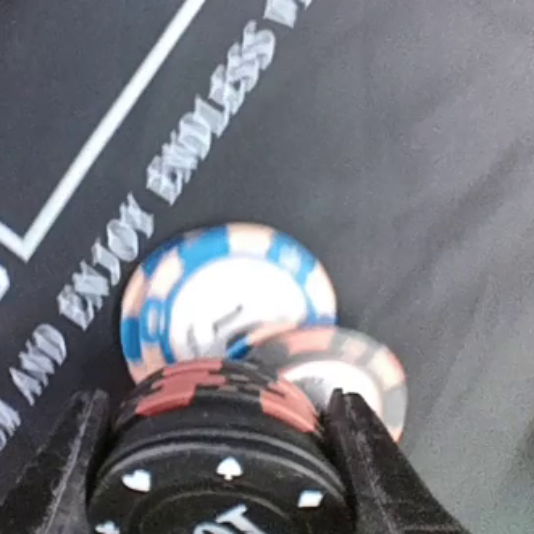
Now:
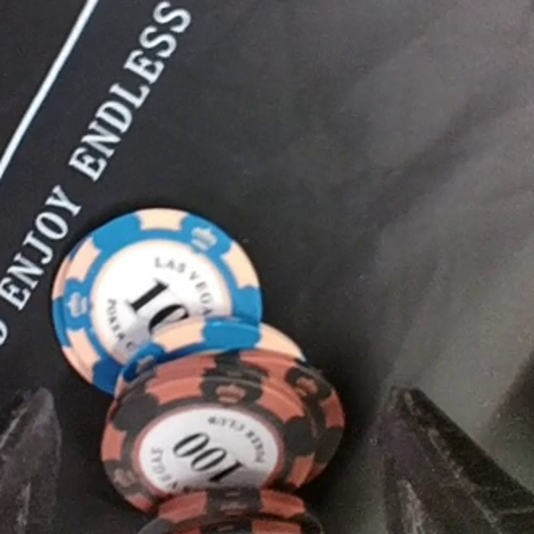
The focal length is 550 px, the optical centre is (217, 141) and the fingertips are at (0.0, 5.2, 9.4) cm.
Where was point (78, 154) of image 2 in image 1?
[155, 170]
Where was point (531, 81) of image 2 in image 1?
out of view
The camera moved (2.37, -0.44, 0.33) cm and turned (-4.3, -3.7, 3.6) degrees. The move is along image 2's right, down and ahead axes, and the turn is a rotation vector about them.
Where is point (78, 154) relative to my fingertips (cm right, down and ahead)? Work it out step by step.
Match in image 1: (155, 170)
Lens distortion: small
Without the rotation = (155, 170) rotated by (4.3, 3.7, -3.6) degrees = (191, 131)
Disparity in x = 191 - 78 = 113 px
Pixels from centre = 191 - 217 = -26 px
Depth = (focal length * move right - pixels from centre * move ahead) / disparity = (550 * 2.37 - (-26) * 0.33) / 113 = (1303.5 - (-8.58)) / 113 = 1312.08 / 113 = 11.6 cm
Right of the camera = (x - centre x) * depth / focal length = (78 - 217) * 11.6 / 550 = -2.9 cm
Down from the camera = (y - centre y) * depth / focal length = (154 - 141) * 11.6 / 550 = 0.3 cm
Offset = (right, down, depth) - fingertips = (-2.9, 0.3, 11.6) - (0.0, 5.2, 9.4) = (-2.9, -4.9, 2.2) cm
Between the fingers? no
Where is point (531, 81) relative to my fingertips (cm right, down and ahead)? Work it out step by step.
Match in image 1: out of view, so can't triangulate
Estimated depth ~ 10.6 cm
Right of the camera ~ 6.8 cm
Down from the camera ~ -1.3 cm
Offset = (right, down, depth) - fingertips = (6.8, -1.3, 10.6) - (0.0, 5.2, 9.4) = (6.8, -6.5, 1.2) cm
Between the fingers? no
